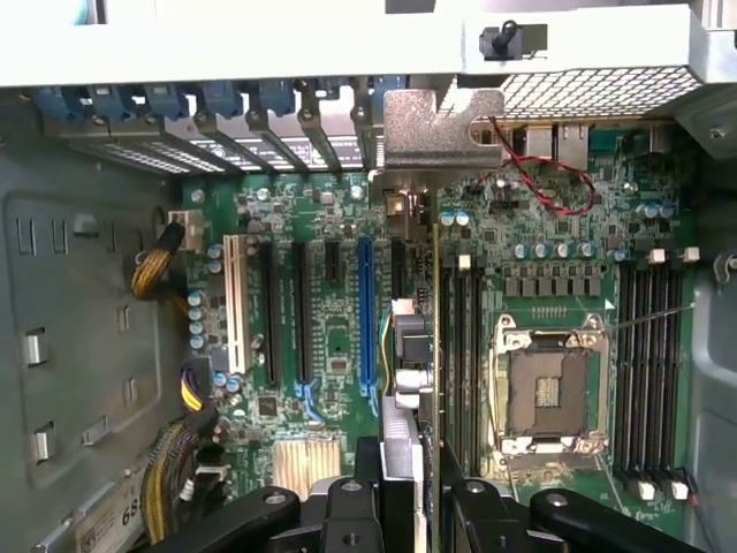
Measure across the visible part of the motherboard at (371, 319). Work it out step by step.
True size ~ 31.8 cm
Edge pixels: (189, 311), (688, 333)
Apparent size = sqrt((688 - 189)**2 + (333 - 311)**2) = 499 px
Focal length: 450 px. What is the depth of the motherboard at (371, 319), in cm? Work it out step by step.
Distance = focal length * true size / apparent size = 450 * 31.8 / 499 = 28.7 cm
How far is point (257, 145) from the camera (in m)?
0.212
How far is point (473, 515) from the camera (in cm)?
8.6
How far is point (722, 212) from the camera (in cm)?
26.0
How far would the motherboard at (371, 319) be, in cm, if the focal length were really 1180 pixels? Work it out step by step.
Distance = focal length * true size / apparent size = 1180 * 31.8 / 499 = 75.2 cm
